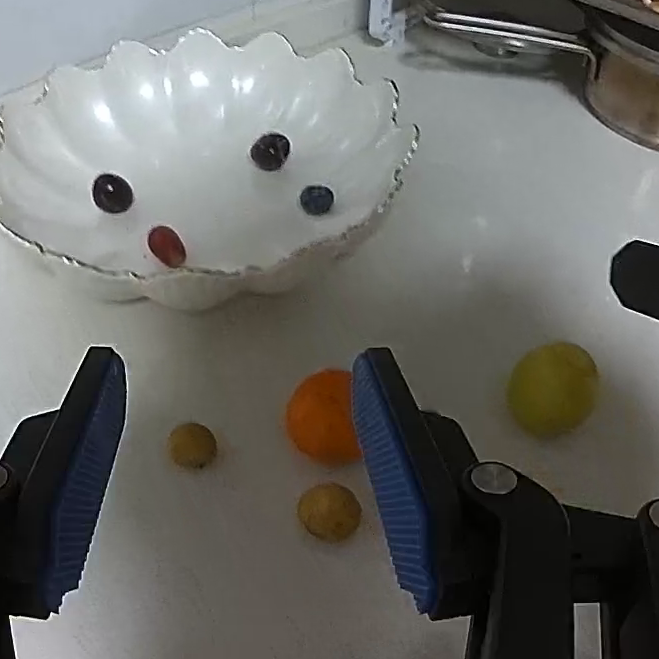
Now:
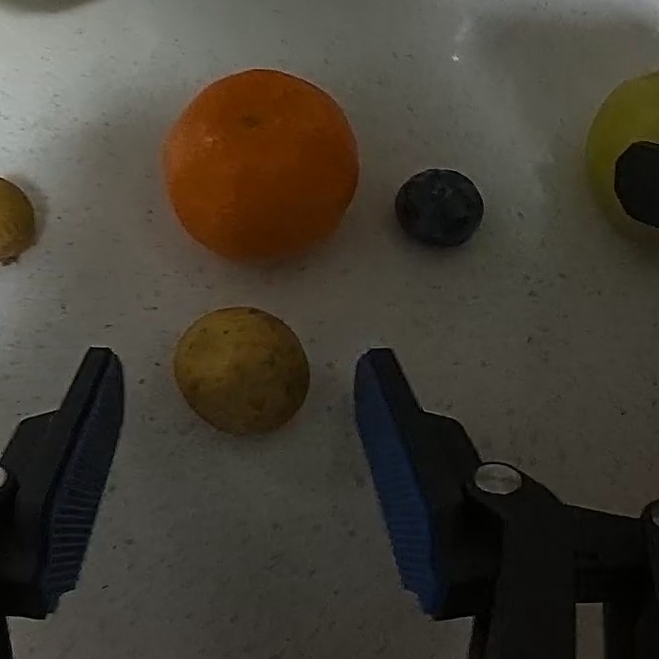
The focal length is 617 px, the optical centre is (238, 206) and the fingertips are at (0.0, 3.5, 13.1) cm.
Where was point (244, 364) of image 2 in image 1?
[332, 507]
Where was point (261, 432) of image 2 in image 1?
[340, 539]
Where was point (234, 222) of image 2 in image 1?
[325, 445]
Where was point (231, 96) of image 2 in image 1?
[321, 383]
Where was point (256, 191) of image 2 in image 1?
[336, 430]
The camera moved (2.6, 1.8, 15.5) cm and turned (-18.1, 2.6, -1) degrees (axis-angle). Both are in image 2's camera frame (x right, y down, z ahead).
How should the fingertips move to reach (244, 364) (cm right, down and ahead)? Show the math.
Match in image 1: (332, 507)
Lens distortion: too large to triangulate
Depth by eye ≈ 11.5 cm
Right of the camera = (x − centre x) × depth ÷ focal length = (244 − 238) × 11.5 ÷ 617 = 0.1 cm
Down from the camera = (y − centre y) × depth ÷ focal length = (364 − 206) × 11.5 ÷ 617 = 2.9 cm
Offset = (right, down, depth) − fingertips = (0.1, 2.9, 11.5) − (0.0, 3.5, 13.1) = (0.1, -0.6, -1.6) cm
Between the fingers? yes
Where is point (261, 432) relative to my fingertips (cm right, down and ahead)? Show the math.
Match in image 1: (340, 539)
Lens distortion: too large to triangulate
Depth by eye ≈ 11.8 cm
Right of the camera ≈ 0.5 cm
Down from the camera ≈ 4.5 cm
Offset = (right, down, depth) − fingertips = (0.5, 4.5, 11.8) − (0.0, 3.5, 13.1) = (0.5, 1.0, -1.3) cm
Between the fingers? yes
